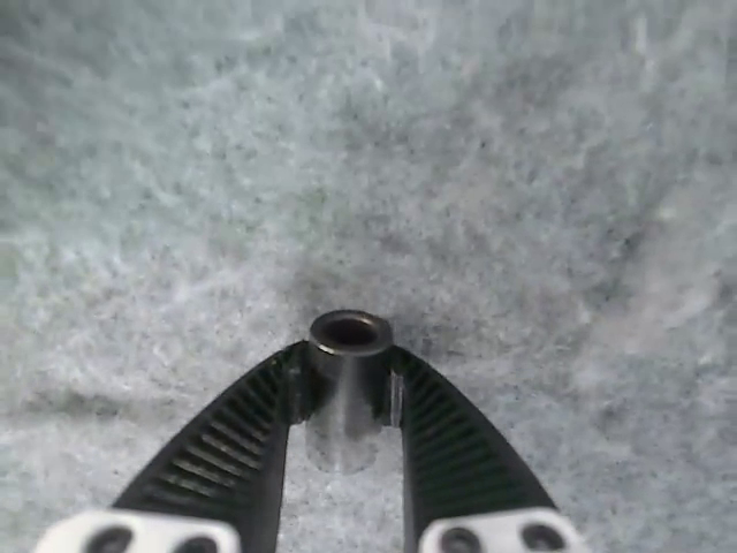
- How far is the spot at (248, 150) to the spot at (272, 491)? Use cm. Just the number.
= 6.6
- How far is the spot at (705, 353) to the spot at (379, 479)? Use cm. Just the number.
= 8.5
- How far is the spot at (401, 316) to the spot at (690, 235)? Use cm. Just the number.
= 6.3
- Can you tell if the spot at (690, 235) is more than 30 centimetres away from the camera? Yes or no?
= No.
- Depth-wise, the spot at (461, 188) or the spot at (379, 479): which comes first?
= spot at (461, 188)
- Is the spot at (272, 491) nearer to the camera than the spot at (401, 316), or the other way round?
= spot at (272, 491)
